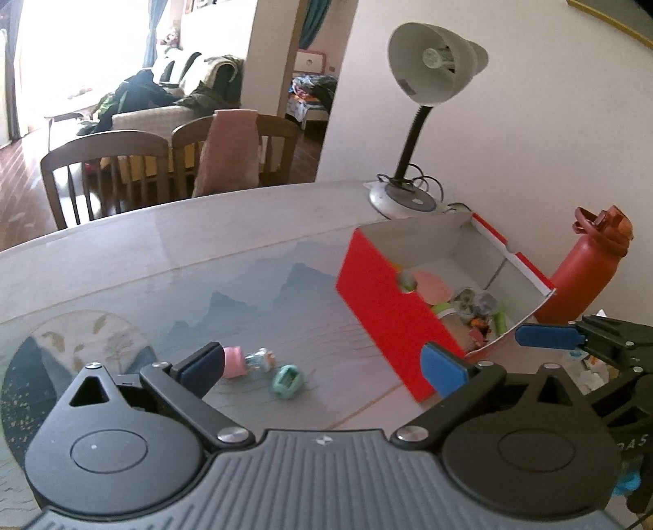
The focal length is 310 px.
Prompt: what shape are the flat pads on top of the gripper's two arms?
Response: round, like discs

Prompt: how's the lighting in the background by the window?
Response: very bright and blown out

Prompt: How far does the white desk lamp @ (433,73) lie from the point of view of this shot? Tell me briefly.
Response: Depth: 38.9 centimetres.

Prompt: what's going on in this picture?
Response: a black gripper is reaching over a dining table that has an open container of small items, a lamp, a bottle and a few little objects on it, with chairs and a living area behind.

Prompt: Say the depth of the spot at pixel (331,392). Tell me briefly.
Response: Roughly 32.2 centimetres from the viewpoint.

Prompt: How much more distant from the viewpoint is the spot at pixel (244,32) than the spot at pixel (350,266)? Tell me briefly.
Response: My estimate is 108.8 centimetres.

